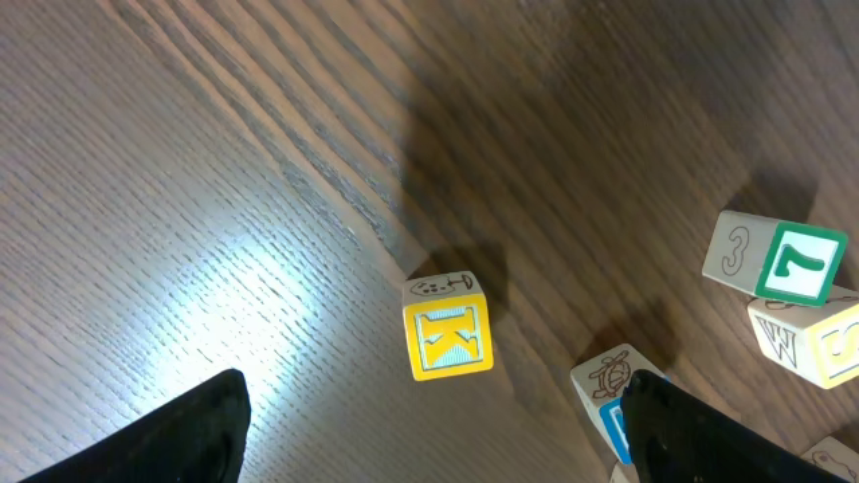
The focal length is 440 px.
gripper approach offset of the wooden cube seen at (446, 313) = 2.2 inches
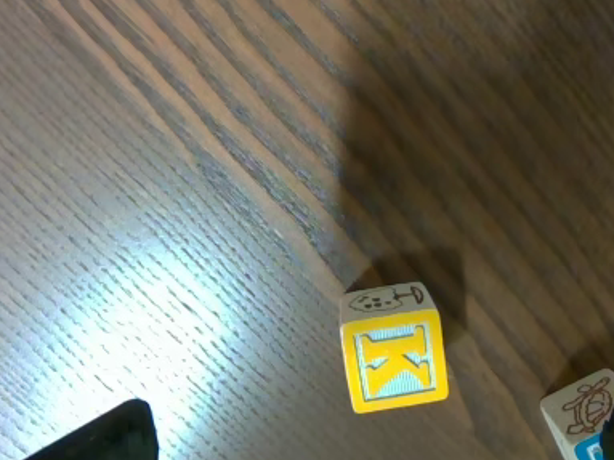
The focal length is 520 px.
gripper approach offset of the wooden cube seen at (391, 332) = 2.2 inches
